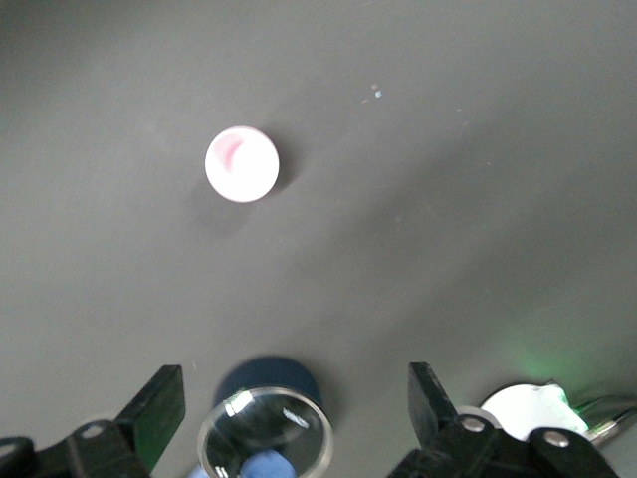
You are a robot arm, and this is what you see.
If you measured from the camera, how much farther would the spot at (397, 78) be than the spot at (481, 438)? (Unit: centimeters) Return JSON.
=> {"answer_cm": 38.9}
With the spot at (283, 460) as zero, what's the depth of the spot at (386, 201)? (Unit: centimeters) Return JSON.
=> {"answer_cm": 7.0}
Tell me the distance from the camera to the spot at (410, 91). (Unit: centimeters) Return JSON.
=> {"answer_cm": 49.5}
